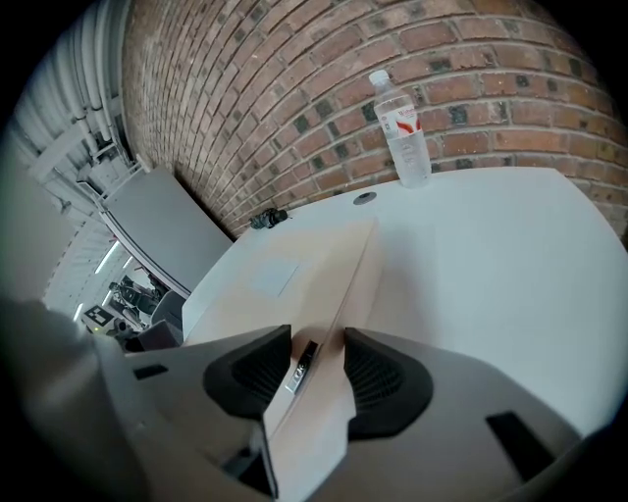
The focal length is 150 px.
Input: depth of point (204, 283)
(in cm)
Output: Approximately 60.3 cm.
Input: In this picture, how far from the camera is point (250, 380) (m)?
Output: That's 0.062 m.
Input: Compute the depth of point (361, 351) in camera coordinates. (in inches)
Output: About 3.3 in from the camera.
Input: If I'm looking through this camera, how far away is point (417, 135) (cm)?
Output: Estimated at 18.5 cm.
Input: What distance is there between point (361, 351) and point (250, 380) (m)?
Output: ~0.069 m
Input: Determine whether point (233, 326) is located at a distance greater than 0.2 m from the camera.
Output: no
